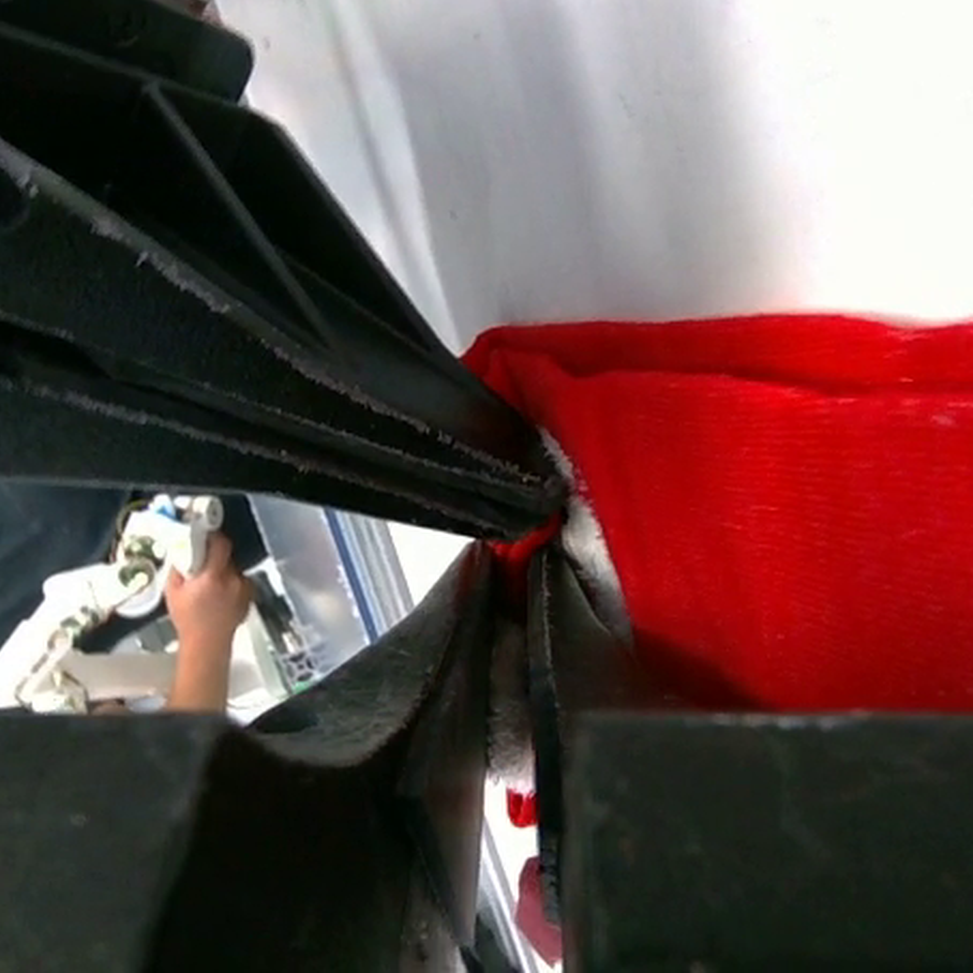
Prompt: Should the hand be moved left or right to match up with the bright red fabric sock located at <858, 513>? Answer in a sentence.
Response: The bright red fabric sock located at <858, 513> lies to the gripper's right.

